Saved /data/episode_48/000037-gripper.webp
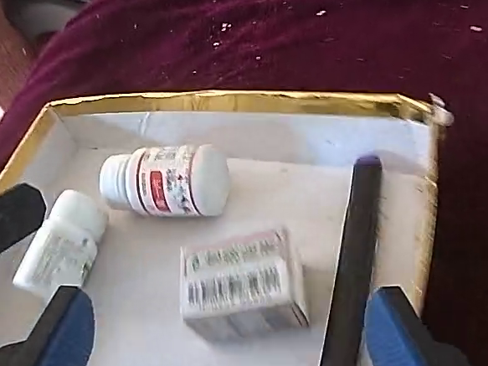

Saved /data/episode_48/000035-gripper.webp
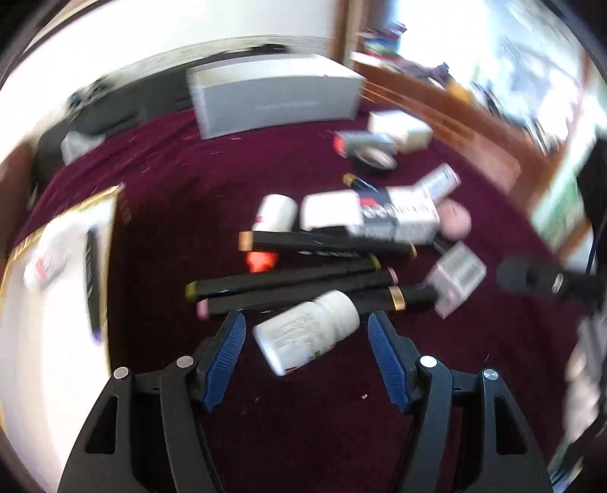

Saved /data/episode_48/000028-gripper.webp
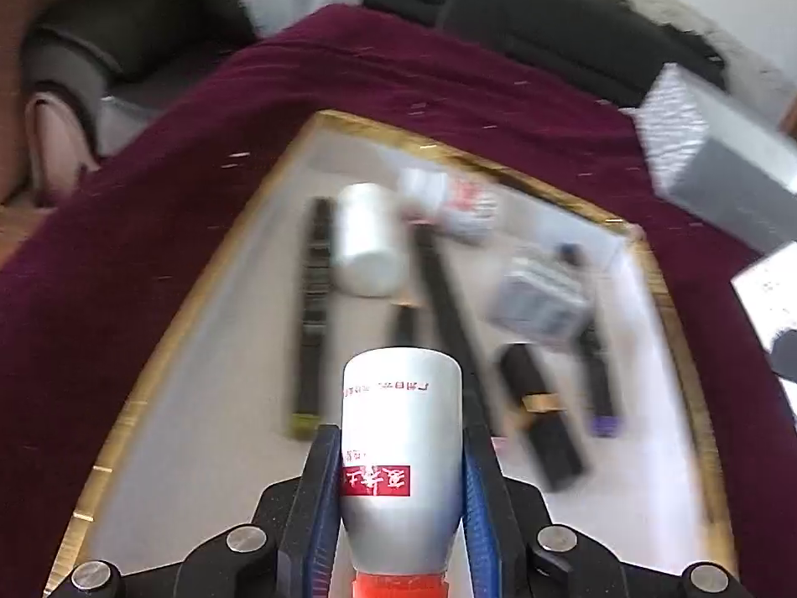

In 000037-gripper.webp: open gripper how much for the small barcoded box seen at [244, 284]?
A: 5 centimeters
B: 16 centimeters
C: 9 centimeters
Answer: A
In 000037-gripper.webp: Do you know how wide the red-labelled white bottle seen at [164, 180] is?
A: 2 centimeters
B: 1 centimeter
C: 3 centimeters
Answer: C
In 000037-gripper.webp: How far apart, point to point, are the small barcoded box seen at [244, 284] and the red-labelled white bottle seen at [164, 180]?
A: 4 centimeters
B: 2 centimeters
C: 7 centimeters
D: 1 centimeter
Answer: C
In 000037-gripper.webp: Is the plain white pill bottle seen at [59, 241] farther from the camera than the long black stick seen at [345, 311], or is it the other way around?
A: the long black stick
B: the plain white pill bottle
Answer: B
